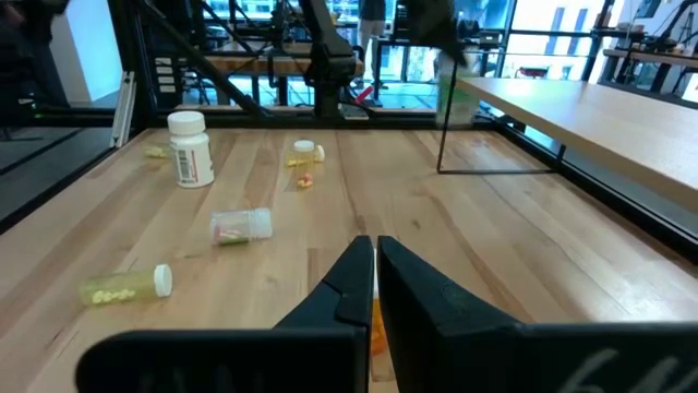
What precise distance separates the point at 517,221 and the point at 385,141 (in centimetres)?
31.9

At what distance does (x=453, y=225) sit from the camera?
1.385 ft

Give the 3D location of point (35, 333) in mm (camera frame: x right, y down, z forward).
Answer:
(-234, 106, 262)

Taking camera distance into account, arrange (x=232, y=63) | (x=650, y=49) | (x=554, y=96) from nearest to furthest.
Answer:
(x=554, y=96), (x=232, y=63), (x=650, y=49)

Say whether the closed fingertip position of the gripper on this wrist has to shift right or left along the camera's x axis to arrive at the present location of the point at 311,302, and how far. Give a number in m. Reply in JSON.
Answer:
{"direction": "left", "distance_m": 0.017}

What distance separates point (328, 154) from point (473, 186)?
24.4 centimetres

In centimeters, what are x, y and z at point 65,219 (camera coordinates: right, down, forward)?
(-32.3, 3.2, 40.0)

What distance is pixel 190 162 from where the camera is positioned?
0.47 metres

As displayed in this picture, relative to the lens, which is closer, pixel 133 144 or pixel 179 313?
pixel 179 313

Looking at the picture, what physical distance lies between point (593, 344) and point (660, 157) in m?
0.27

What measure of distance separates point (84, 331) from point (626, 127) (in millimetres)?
471

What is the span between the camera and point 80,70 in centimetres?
329.9

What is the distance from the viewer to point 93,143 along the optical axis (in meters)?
0.63

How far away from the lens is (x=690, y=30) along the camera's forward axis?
2.94 metres

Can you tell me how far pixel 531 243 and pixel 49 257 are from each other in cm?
50.0

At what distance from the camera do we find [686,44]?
2.92 meters

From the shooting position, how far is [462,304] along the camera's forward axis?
0.213 ft

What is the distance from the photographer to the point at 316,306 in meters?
0.06

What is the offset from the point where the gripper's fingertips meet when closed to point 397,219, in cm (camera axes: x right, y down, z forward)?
(5.0, 1.5, 31.9)

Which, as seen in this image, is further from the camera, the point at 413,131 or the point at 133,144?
the point at 413,131

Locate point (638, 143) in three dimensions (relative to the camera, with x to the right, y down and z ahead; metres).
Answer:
(0.220, -0.037, 0.264)

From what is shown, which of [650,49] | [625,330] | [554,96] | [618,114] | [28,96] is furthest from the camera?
[650,49]

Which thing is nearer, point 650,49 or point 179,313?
point 179,313

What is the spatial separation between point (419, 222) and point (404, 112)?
44.1 cm

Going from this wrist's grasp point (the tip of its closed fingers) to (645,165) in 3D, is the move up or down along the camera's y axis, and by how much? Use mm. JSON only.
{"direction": "up", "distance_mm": 35}

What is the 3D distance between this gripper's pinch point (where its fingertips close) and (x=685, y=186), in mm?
192

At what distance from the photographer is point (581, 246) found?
39.2cm
